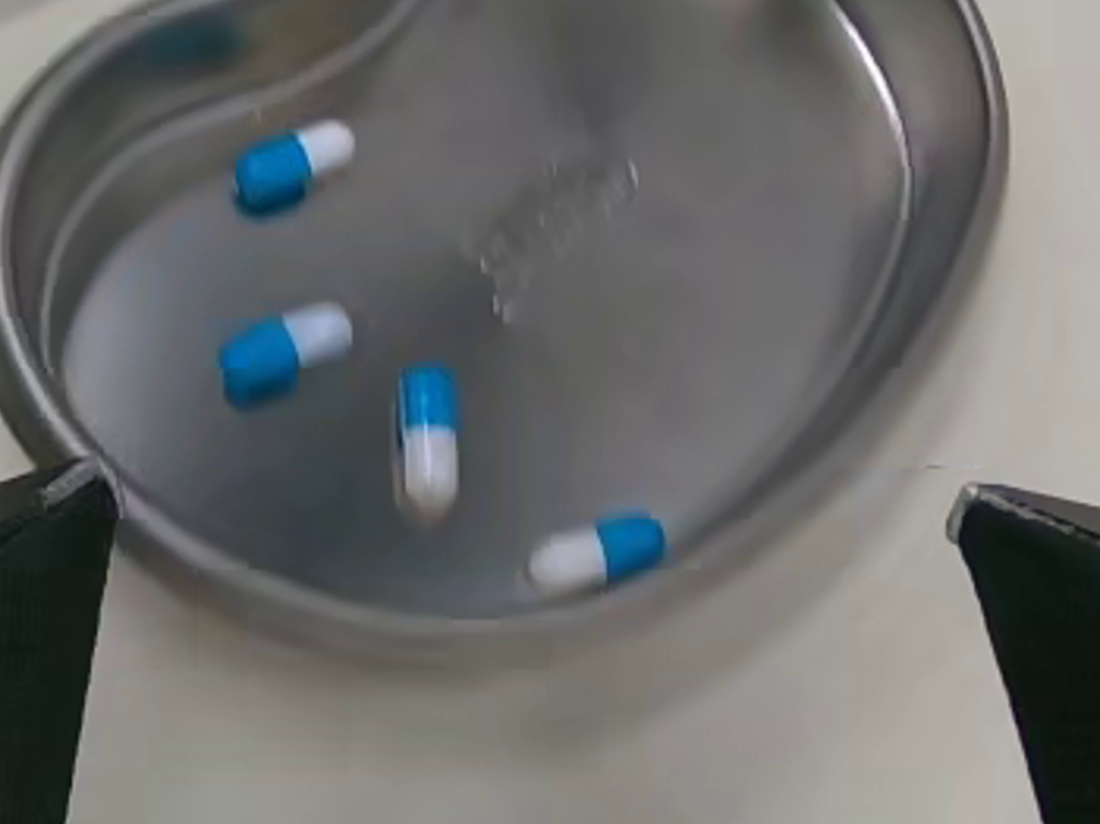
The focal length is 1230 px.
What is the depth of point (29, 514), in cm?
8.3
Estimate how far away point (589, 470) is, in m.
0.182
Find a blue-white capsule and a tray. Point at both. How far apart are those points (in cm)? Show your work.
Blue-white capsule: pixel (278, 168), depth ≈ 18.5 cm
Tray: pixel (661, 80), depth ≈ 21.4 cm
Gap across the image ≈ 6.7 cm
Depth gap = 21.4 − 18.5 = 2.9 cm
Total distance = √(gap across the image² + depth gap²) = √(6.7² + 2.9²) = 7.3 cm
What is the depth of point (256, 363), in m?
0.171
